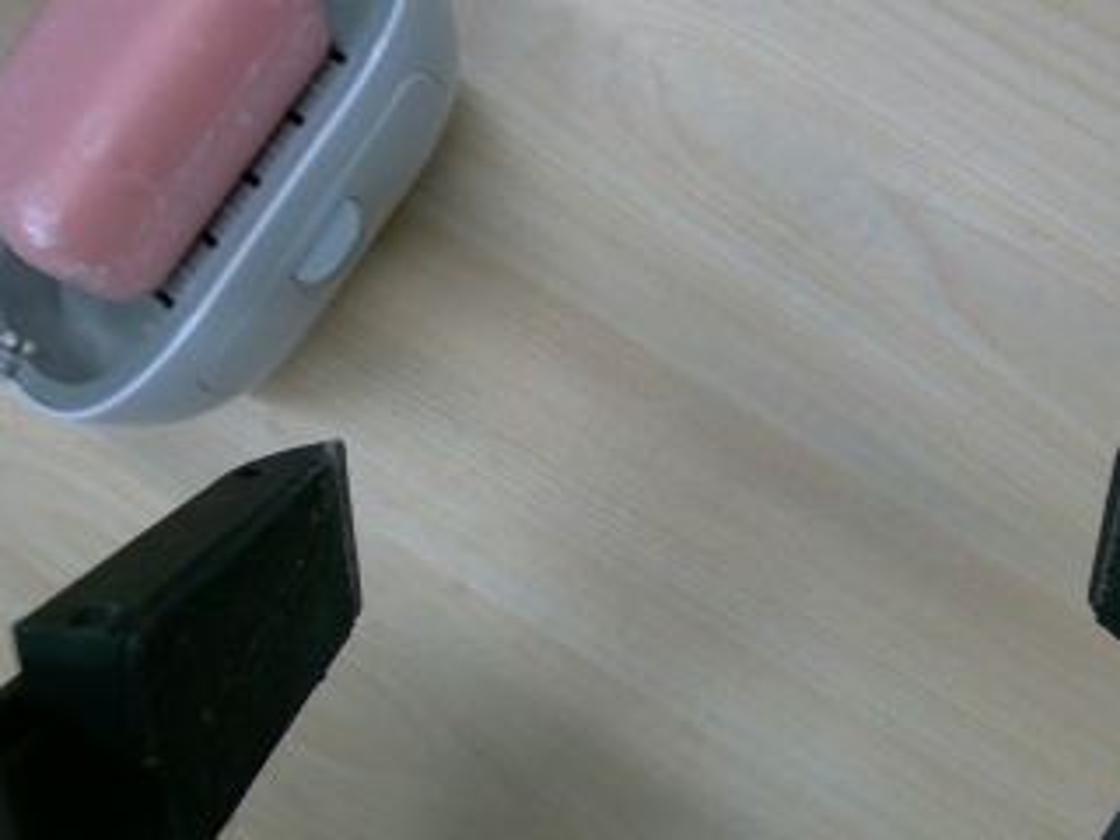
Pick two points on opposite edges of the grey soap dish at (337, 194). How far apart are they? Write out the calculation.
Physical span ≈ 11.6 cm
Edges: (17, 387), (458, 76)
Apparent span = √((458 - 17)² + (387 - 76)²) = 540 px
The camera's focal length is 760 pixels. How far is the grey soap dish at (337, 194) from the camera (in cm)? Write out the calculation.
Depth = focal length × physical span / apparent span = 760 × 11.6 / 540 = 16.3 cm
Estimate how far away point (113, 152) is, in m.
0.14
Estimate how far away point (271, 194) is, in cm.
16.0
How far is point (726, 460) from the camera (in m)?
0.21
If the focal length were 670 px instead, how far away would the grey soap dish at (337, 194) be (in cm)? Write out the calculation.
Depth = focal length × physical span / apparent span = 670 × 11.6 / 540 = 14.4 cm
